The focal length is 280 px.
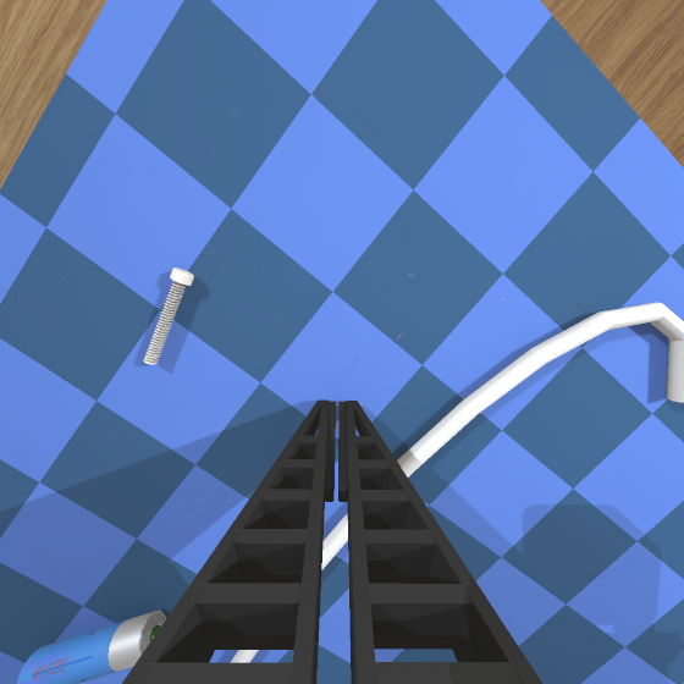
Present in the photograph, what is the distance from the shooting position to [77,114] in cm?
8.3

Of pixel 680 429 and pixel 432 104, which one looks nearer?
pixel 432 104

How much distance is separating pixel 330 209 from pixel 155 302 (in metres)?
0.07

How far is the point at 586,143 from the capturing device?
0.291 ft

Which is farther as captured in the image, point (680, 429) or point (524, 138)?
point (680, 429)

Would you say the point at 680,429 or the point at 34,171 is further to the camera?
the point at 680,429

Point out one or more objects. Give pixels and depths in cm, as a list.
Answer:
- bolt (167, 313): 9.0 cm
- battery (92, 652): 10.6 cm

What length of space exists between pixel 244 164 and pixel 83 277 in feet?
0.21

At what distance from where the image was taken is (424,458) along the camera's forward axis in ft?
0.33

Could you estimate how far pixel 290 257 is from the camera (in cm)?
9.2

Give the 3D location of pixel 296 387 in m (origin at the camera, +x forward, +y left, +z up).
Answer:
(0.101, 0.016, -0.016)

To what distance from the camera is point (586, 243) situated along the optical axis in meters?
0.10

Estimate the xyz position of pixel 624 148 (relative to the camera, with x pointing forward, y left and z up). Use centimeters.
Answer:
(8.9, -8.9, 6.1)

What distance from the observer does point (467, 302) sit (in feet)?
0.32

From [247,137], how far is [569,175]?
0.10 meters

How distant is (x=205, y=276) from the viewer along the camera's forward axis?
93 millimetres

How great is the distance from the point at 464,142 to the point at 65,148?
0.12m

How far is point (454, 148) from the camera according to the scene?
88 millimetres
